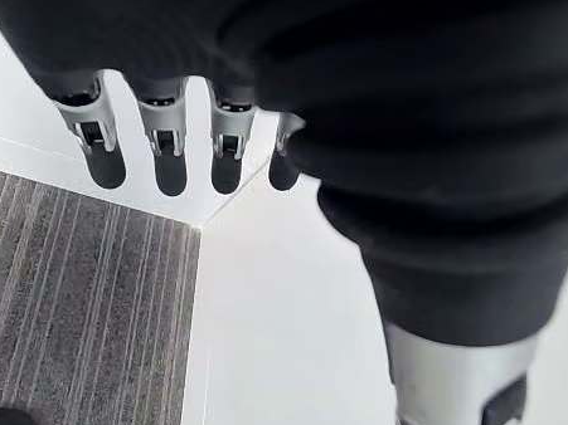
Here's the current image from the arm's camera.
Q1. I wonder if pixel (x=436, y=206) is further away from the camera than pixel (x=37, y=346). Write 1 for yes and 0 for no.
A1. 0

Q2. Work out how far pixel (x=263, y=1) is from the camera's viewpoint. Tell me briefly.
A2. Pixel (x=263, y=1) has a depth from the camera of 5.6 centimeters.

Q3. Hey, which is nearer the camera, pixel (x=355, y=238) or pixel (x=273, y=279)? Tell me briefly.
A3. Weighing pixel (x=355, y=238) against pixel (x=273, y=279) for camera distance, the nearer is pixel (x=355, y=238).

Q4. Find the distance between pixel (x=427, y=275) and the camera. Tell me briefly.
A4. Looking through the camera, pixel (x=427, y=275) is about 6.2 centimeters away.

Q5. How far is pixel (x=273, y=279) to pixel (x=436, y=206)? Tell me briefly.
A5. The distance separating pixel (x=273, y=279) and pixel (x=436, y=206) is roughly 42.7 centimeters.

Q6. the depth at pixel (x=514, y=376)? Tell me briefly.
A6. Relative to the camera, pixel (x=514, y=376) sits at a depth of 6.8 centimeters.

